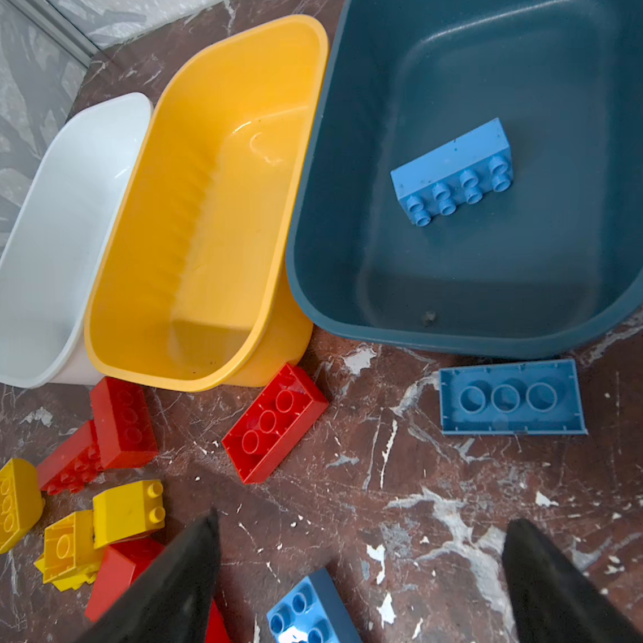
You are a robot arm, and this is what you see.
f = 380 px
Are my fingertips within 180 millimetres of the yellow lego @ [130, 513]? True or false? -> False
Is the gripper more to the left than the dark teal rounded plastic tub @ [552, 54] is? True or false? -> True
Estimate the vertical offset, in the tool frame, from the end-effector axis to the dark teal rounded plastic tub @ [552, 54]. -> Up: 4.6 inches.
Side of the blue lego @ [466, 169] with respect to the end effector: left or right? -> Right!
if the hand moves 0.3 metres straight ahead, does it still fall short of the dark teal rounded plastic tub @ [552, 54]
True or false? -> False
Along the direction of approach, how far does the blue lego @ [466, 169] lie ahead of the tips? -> 6.2 inches.
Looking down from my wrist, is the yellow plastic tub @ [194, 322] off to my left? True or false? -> True
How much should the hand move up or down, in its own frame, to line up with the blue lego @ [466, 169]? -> Up: 2.4 inches.
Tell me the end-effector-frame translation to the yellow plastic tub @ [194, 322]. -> Left: 5.0 inches; down: 2.2 inches; forward: 8.5 inches.
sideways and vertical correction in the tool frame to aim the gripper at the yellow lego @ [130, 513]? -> Left: 5.9 inches; down: 5.5 inches.
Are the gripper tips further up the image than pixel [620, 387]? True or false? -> False.
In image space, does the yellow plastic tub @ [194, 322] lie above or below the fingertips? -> Above.
